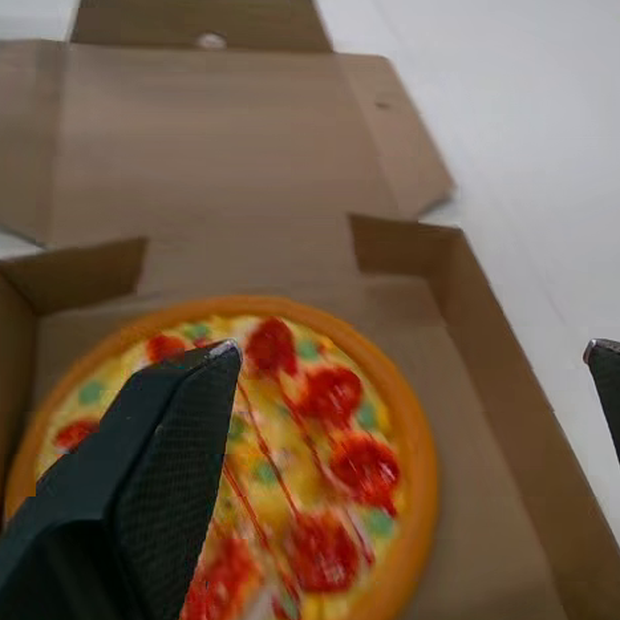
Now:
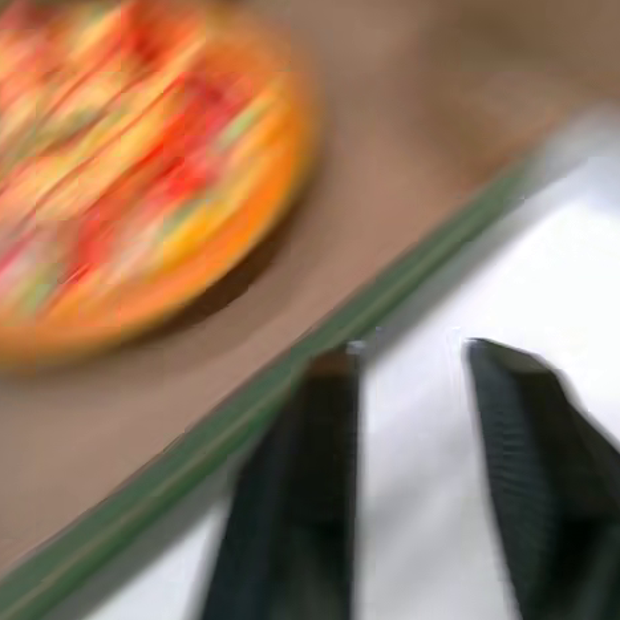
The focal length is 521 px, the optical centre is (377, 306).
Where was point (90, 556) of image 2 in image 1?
out of view
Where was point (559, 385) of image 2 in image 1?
on the gripper
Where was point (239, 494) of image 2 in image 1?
on the gripper
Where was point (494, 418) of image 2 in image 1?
on the gripper
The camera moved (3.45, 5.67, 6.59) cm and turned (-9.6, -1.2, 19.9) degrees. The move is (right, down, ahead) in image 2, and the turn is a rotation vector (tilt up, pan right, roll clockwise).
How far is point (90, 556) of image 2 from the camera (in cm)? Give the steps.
Same point in image 1: out of view, so can't triangulate
Depth by eye ~ 12.9 cm
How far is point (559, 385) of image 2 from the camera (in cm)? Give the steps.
Same point in image 1: it moves with the camera, so can't triangulate
Depth by eye ~ 7.7 cm
